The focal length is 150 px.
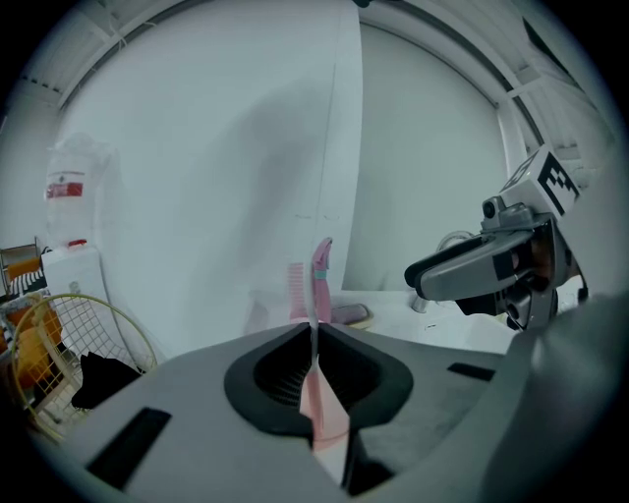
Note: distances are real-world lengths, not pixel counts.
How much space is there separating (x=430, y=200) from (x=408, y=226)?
0.185m

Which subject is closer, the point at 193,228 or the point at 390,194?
the point at 193,228

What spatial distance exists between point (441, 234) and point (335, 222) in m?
0.608

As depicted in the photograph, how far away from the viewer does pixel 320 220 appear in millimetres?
374

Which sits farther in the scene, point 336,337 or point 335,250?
point 335,250

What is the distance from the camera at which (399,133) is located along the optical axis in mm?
497

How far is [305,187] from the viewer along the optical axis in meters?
0.357

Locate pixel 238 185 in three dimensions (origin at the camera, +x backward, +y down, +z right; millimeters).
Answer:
(-341, -171, -198)

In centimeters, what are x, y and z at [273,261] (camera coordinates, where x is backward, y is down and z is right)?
(-38.1, 2.8, -10.8)

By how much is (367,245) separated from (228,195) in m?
0.493

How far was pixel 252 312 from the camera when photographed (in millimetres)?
295

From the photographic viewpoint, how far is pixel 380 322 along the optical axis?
0.343 meters

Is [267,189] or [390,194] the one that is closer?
[267,189]

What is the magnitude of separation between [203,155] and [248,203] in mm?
206

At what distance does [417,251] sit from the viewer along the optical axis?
59.0cm

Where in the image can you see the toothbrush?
(319,409)

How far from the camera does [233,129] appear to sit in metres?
0.312

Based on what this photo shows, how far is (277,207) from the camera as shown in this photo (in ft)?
1.181
